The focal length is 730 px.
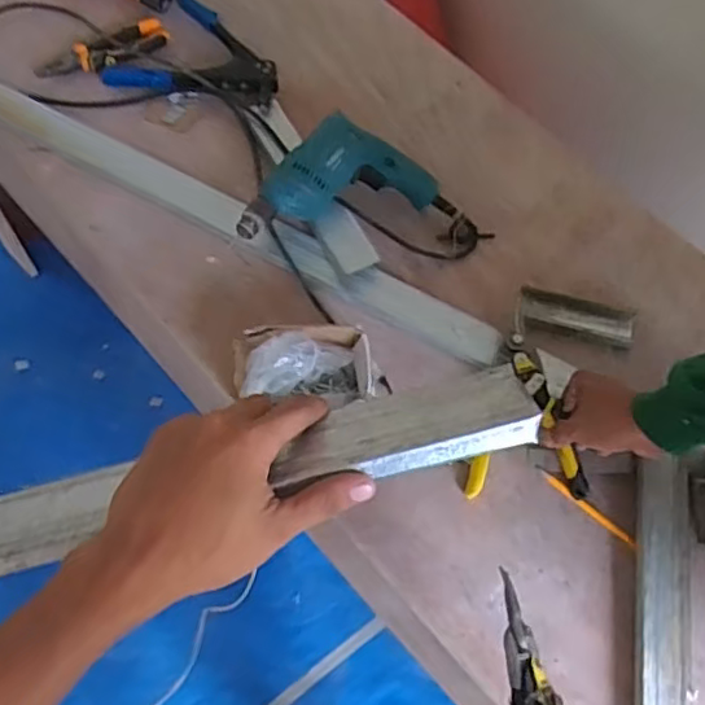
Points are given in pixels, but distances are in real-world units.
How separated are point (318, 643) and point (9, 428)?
83.8 centimetres

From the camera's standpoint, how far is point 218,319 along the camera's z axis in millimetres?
868

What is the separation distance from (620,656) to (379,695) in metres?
0.70

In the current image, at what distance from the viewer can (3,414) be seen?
1.65 m

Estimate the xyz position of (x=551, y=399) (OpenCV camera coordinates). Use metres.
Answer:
(0.228, 0.054, 0.838)

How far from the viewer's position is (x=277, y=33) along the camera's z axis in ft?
3.66

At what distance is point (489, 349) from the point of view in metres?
0.89

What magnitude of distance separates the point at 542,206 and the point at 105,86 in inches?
25.10

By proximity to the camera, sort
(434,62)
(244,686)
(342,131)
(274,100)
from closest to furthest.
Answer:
(342,131) → (274,100) → (434,62) → (244,686)

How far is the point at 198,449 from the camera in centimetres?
39.2

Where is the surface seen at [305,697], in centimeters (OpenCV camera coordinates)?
(-8.8, 64.0, 135.4)

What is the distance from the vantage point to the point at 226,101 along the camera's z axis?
103.6 centimetres

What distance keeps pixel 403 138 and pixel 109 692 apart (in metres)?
1.07

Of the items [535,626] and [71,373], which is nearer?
[535,626]

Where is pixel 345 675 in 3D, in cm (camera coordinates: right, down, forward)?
(-1.3, 60.2, 136.1)

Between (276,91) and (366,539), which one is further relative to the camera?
(276,91)

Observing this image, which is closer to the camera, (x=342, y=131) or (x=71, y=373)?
(x=342, y=131)

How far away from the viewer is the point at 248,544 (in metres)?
0.38

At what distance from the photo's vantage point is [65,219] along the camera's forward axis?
1.05 metres

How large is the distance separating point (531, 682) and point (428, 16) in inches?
56.59

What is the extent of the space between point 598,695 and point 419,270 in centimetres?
51.8

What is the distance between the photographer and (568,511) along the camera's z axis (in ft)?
2.64

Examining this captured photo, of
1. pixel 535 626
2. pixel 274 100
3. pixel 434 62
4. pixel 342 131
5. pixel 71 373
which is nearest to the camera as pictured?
pixel 535 626
